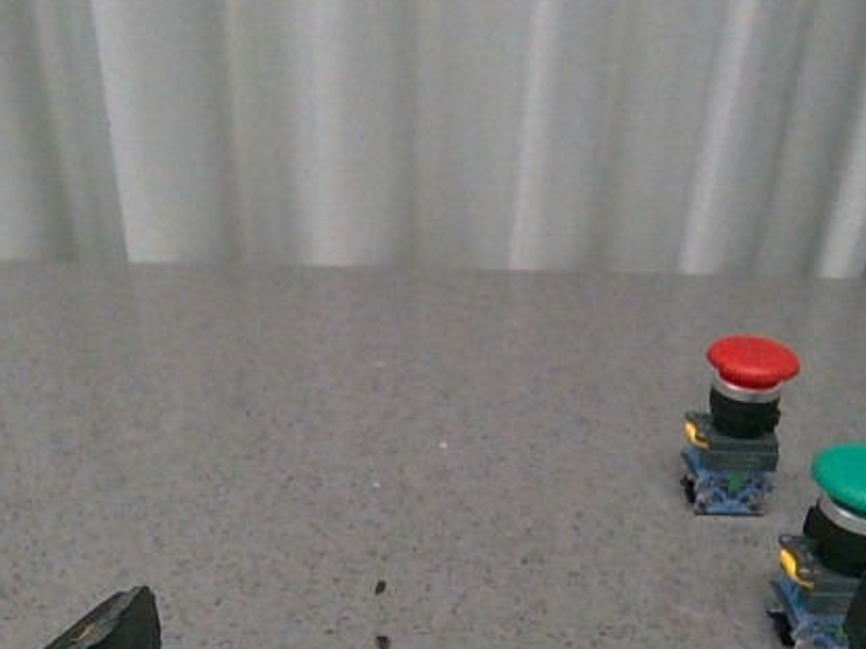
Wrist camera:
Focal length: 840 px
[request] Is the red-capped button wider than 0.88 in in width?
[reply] yes
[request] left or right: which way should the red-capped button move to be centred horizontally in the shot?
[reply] left
